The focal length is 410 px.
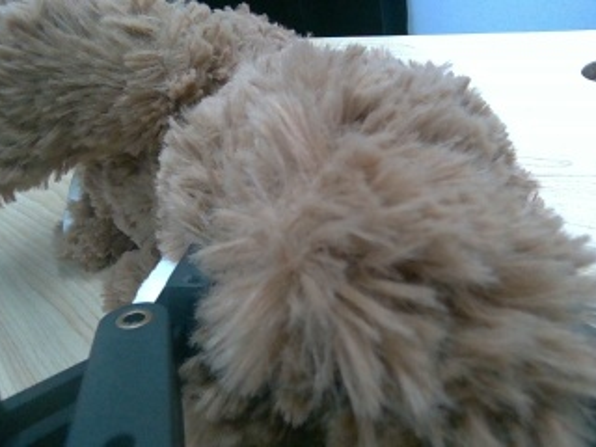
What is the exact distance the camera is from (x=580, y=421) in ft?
0.192

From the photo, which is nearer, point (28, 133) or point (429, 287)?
point (429, 287)

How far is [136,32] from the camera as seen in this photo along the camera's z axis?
175mm

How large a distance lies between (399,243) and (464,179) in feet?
0.068

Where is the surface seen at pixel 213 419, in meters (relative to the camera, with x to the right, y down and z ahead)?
(-0.015, 0.035, 0.072)

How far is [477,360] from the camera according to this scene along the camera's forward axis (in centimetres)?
6.1

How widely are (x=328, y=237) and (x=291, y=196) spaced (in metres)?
0.012

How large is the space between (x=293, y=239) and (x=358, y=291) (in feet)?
0.047

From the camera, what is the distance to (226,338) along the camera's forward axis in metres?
0.071

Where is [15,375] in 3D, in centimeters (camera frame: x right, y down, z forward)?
(-14.1, 7.6, 20.4)

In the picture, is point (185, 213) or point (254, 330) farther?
point (185, 213)

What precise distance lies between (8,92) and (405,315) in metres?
0.194

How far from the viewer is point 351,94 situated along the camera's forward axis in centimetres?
9.0

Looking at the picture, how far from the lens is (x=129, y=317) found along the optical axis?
7.7 centimetres

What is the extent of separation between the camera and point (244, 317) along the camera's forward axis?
2.72 inches

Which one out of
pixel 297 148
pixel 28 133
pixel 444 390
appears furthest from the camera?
pixel 28 133

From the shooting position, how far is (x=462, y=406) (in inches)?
2.38

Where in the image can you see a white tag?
(153, 280)
